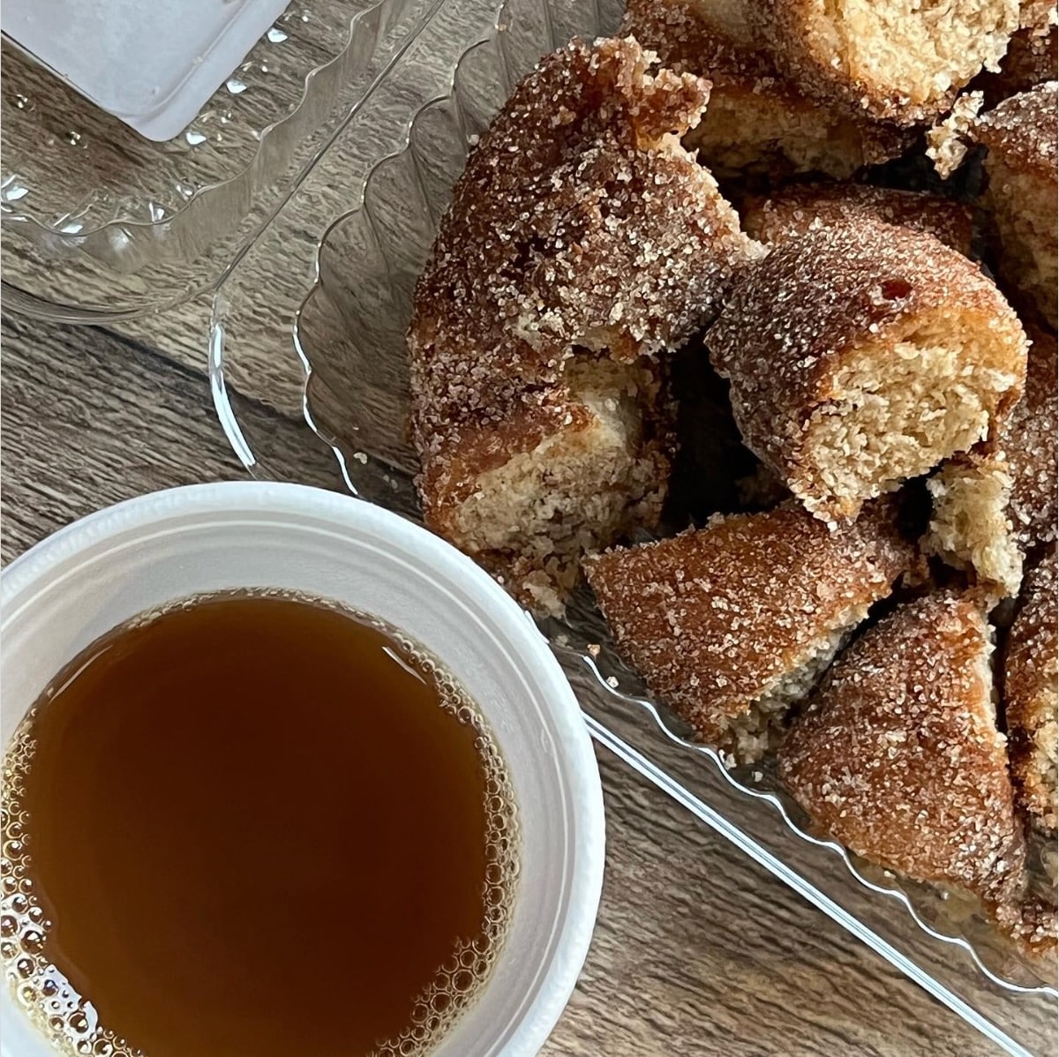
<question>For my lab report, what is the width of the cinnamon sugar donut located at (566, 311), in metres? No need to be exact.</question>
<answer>0.04 m.</answer>
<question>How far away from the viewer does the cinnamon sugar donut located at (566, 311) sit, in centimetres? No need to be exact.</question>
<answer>27 cm.</answer>
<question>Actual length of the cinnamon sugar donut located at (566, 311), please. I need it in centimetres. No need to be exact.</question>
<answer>8 cm.</answer>
